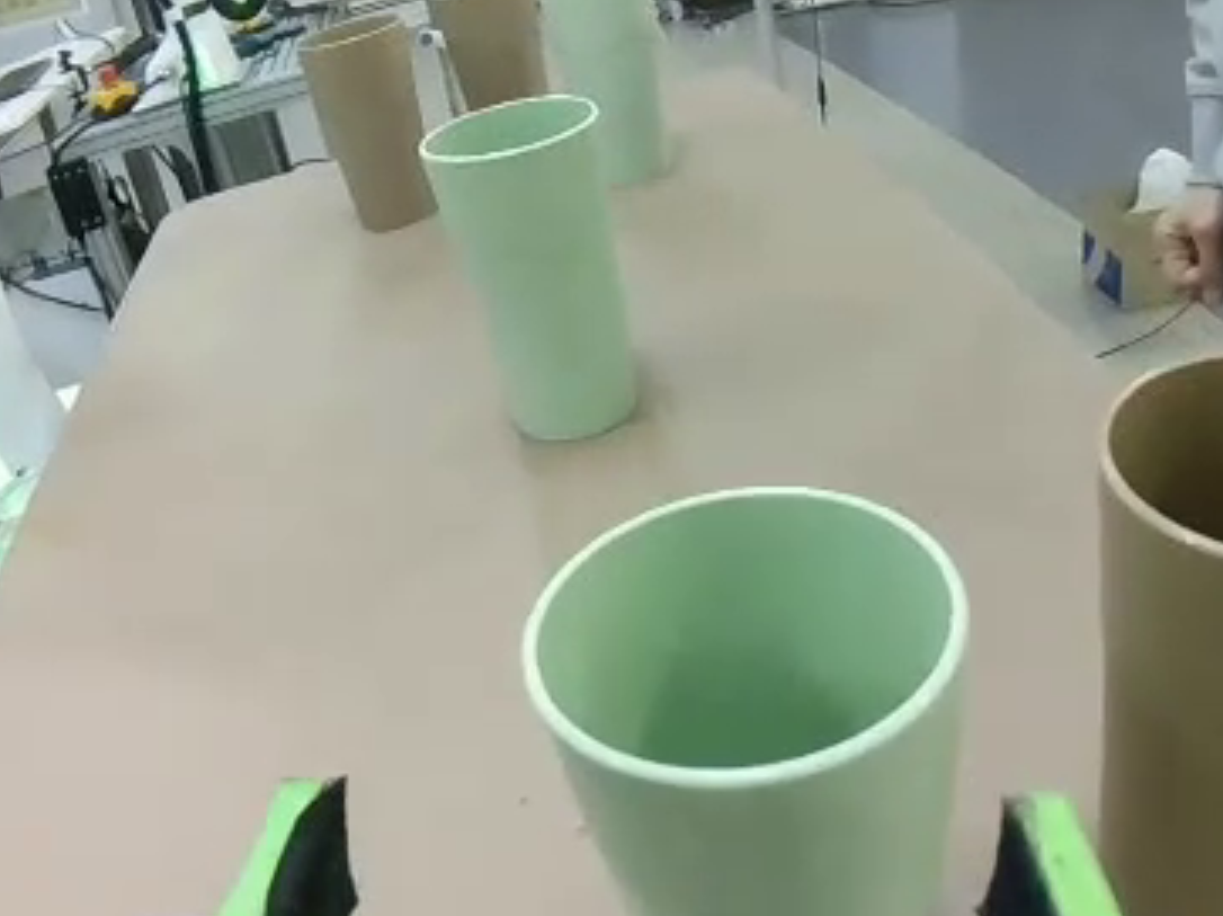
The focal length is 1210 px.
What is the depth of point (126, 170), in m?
2.592
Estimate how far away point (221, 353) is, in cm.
81.7
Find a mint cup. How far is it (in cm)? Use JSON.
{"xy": [744, 654], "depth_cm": 28.7}
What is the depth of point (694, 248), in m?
0.804
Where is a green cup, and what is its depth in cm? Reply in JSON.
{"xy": [511, 170], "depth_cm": 53.6}
